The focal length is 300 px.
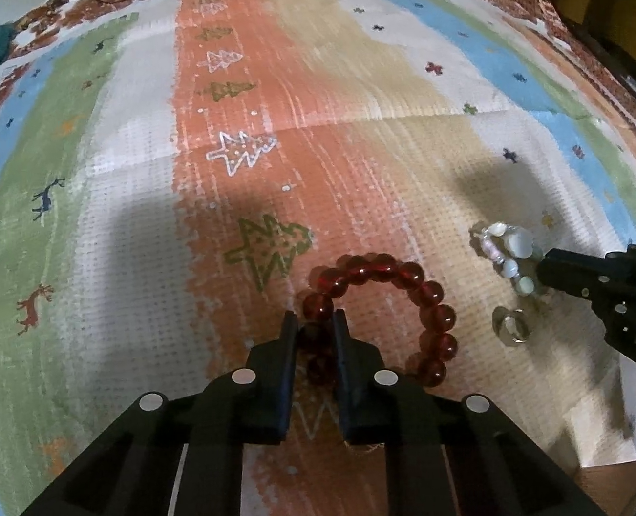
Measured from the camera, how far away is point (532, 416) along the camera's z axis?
11.1 centimetres

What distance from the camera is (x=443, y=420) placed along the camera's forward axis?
0.211 ft

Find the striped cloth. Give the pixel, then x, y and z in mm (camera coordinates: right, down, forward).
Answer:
(113, 169), at (-129, -55, 152)

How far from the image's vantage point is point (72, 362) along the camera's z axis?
0.10 meters

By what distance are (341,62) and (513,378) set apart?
26.6 cm

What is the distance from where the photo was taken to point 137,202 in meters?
0.14

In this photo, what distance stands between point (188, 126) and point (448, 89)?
0.715 ft

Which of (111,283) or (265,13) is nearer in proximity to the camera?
(111,283)

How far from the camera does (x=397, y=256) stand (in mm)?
144

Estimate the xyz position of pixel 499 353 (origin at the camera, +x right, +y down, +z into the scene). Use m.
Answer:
(0.091, 0.048, 0.125)

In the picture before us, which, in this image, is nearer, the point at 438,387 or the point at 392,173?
the point at 438,387

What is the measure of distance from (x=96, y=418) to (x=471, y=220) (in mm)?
222

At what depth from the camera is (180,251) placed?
13.5 centimetres

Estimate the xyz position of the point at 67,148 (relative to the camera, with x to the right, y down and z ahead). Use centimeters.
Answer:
(-19.2, -8.3, 15.8)

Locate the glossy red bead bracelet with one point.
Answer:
[435, 312]

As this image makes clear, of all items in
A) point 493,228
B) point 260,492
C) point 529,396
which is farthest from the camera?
point 493,228

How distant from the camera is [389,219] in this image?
0.15 m

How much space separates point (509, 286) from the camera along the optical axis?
142 mm

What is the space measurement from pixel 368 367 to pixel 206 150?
5.86 inches
